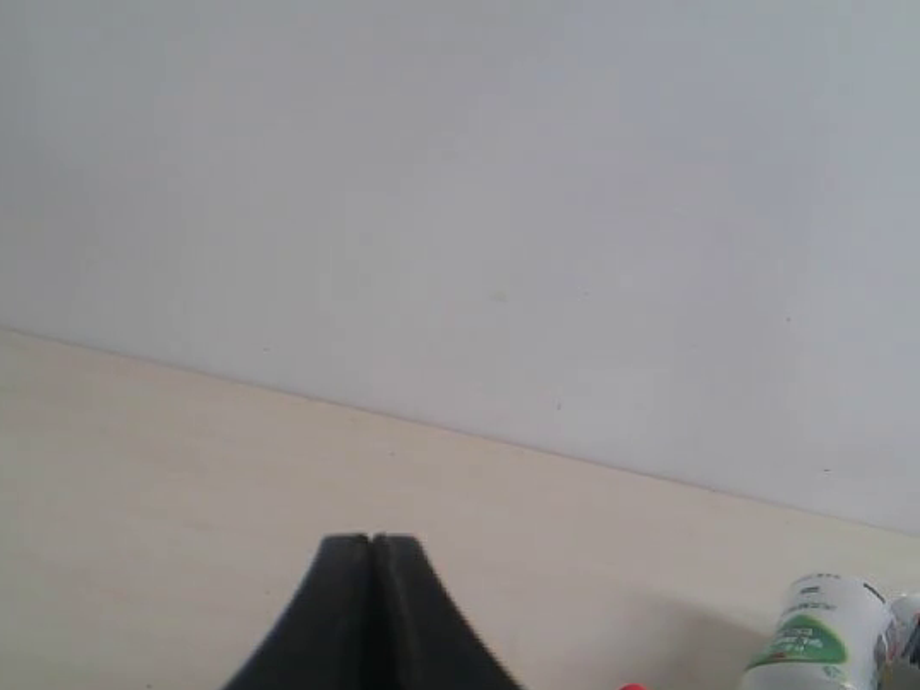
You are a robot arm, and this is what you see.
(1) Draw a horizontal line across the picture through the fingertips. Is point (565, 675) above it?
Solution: no
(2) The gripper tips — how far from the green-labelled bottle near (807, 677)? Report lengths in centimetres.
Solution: 38.8 centimetres
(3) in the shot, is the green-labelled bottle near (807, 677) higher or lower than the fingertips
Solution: lower
